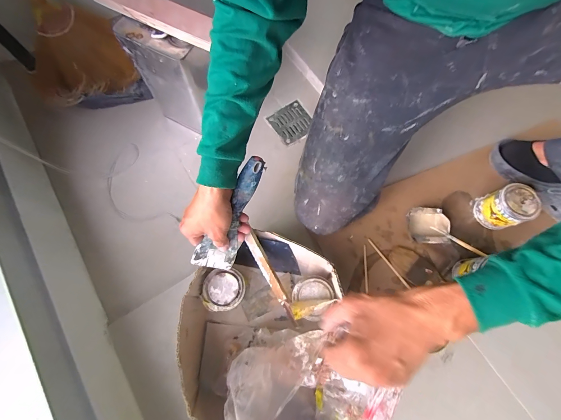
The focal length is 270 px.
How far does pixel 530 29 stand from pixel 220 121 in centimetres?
38.8

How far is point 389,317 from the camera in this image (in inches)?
10.00

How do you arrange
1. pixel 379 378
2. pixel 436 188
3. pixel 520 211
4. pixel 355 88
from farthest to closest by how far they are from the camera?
pixel 436 188 > pixel 520 211 > pixel 355 88 > pixel 379 378

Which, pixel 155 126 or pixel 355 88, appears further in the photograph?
pixel 155 126

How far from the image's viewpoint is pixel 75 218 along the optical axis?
2.011 feet

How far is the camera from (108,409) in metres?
0.470

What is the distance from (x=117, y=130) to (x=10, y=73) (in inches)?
15.24

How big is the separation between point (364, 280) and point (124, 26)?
2.166 feet

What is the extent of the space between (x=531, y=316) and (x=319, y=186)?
30.2 cm

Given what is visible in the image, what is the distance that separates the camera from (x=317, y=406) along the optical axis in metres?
0.404

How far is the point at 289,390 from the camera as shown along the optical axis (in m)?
0.371

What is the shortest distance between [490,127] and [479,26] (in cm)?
42.6

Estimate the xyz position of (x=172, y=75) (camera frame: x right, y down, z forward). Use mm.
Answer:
(-207, -258, 519)

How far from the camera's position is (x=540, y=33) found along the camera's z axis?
0.322m

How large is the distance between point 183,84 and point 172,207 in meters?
0.276

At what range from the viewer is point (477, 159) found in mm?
646

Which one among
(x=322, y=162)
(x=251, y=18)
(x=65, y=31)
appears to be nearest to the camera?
(x=251, y=18)

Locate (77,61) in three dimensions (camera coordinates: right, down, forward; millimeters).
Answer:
(-537, -392, 717)

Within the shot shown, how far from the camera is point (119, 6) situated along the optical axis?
0.480 meters

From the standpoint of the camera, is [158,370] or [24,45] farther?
[24,45]

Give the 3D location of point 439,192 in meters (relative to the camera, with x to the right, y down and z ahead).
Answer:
(0.359, -0.039, 0.613)

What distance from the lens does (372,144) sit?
409mm

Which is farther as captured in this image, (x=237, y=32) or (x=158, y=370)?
(x=158, y=370)
